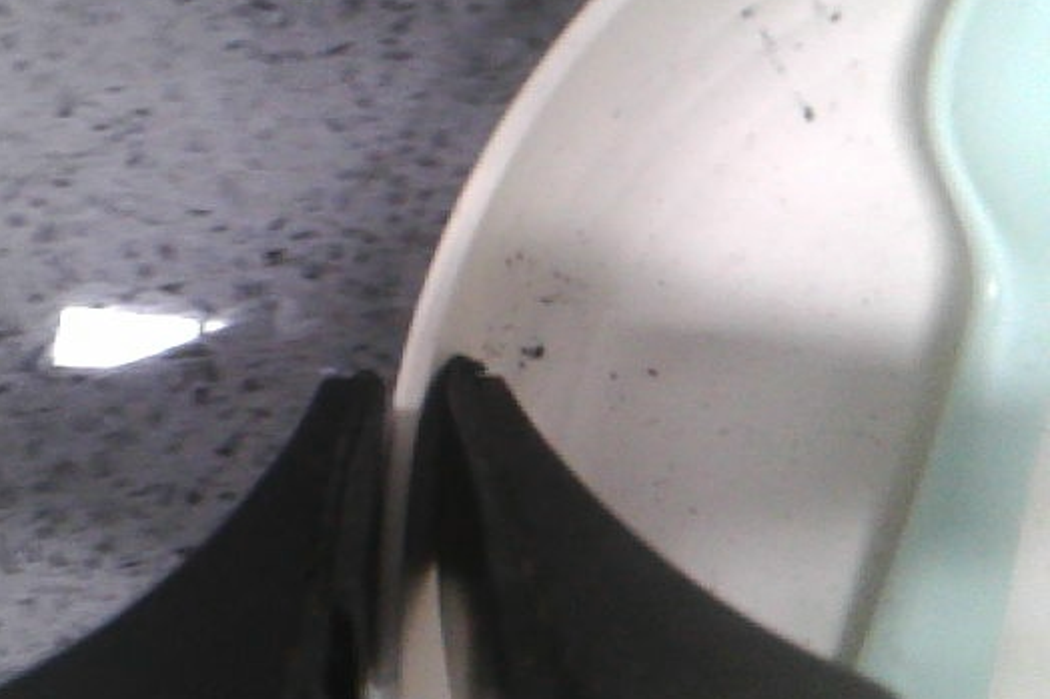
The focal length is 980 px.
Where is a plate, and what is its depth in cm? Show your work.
Position in the image: (700, 253)
Edge pixels: (529, 80), (955, 226)
Size in the image = sqrt((955 - 529)^2 + (226 - 80)^2) = 450 px
True size: about 6.3 cm
Distance = focal length * true size / size in the image = 980 * 6.3 / 450 = 13.7 cm
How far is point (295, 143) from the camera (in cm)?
13.4
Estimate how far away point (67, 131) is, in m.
0.134
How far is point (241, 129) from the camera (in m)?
0.134
